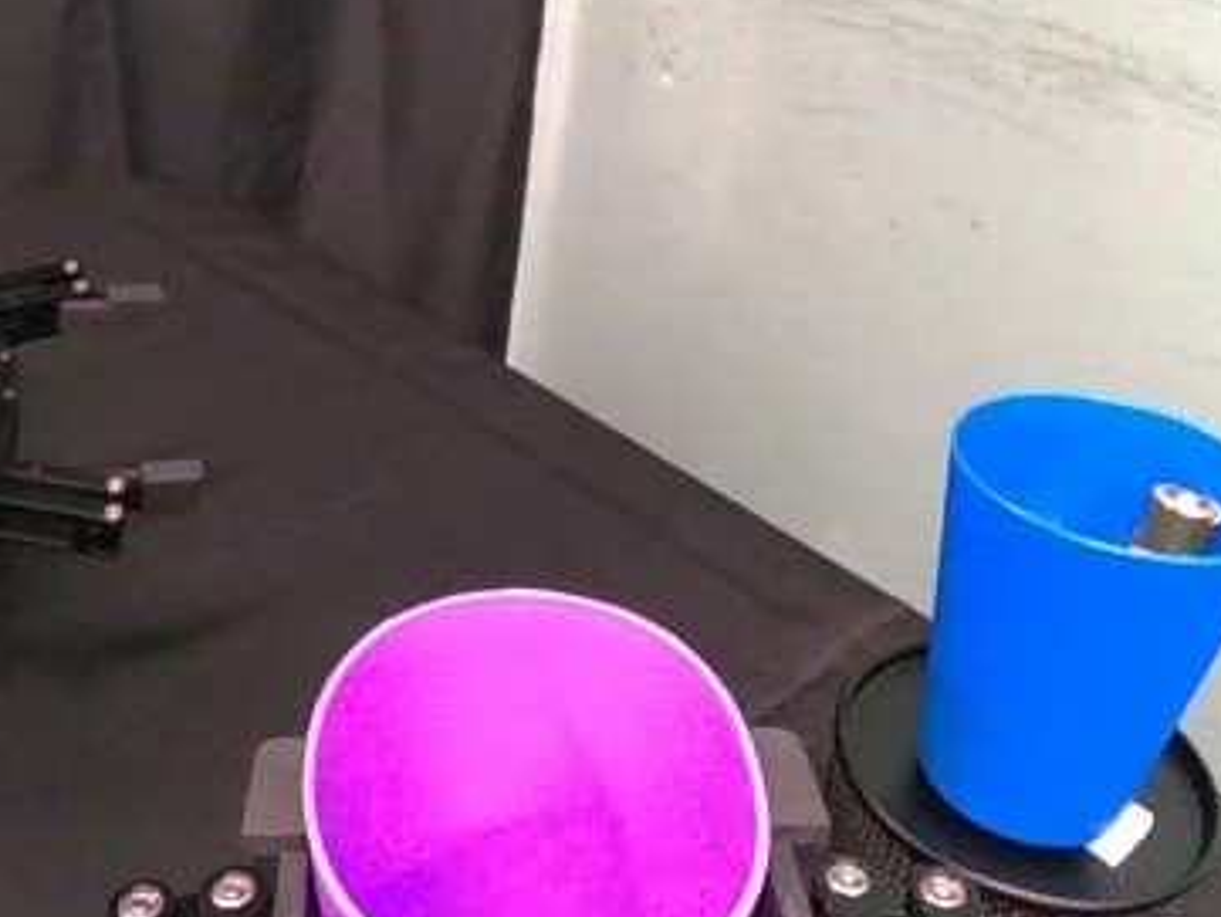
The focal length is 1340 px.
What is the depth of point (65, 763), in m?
0.424
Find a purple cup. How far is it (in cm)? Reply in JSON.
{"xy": [532, 773], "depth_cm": 17.3}
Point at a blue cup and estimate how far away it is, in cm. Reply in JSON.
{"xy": [1080, 641], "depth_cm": 24.9}
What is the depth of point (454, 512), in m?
0.565
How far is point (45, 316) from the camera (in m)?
0.442
